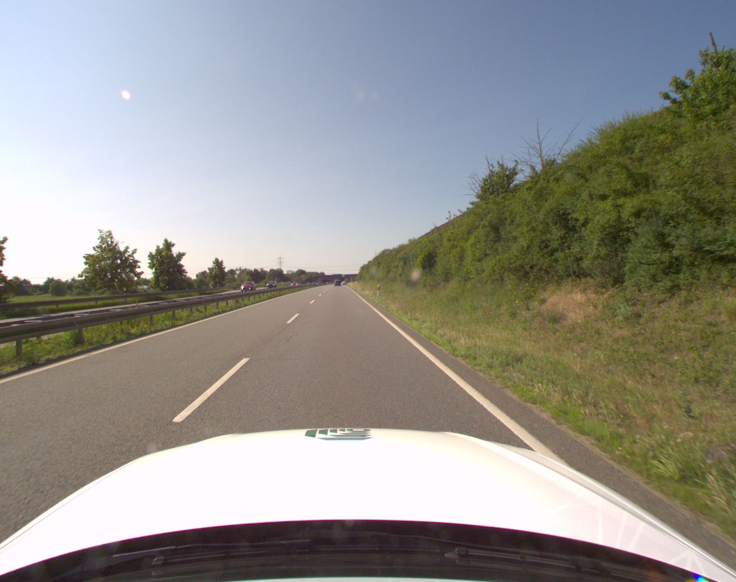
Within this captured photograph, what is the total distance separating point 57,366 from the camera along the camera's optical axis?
703 centimetres

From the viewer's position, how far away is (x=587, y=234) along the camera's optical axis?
1055 cm

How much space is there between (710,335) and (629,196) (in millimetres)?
3990

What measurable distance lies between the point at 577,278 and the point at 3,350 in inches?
577

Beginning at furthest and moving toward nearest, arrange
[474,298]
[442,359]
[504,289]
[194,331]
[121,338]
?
[474,298] → [504,289] → [194,331] → [121,338] → [442,359]

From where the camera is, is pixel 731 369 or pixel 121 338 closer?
pixel 731 369

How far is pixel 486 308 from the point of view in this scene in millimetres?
15693

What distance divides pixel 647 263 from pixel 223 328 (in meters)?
11.4

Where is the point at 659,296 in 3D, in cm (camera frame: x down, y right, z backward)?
(10, 595, -886)

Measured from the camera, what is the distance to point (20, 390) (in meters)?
5.44

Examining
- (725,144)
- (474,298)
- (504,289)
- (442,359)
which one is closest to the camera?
(442,359)

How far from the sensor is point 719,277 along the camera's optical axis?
7.81 metres

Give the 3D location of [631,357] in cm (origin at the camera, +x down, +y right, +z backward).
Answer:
(110, 443, -731)

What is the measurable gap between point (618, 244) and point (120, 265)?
38.9 meters

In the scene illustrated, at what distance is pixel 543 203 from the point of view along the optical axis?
13298mm

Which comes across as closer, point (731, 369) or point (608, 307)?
point (731, 369)

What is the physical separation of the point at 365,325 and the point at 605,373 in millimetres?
7908

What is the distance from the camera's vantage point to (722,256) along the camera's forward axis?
7.94 metres

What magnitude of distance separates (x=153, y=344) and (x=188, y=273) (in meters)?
47.0

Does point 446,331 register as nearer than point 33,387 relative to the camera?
No

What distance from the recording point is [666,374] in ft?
21.0

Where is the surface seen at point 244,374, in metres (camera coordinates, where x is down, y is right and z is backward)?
(1.34, -2.05, -6.43)

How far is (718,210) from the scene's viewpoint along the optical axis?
8.49 metres
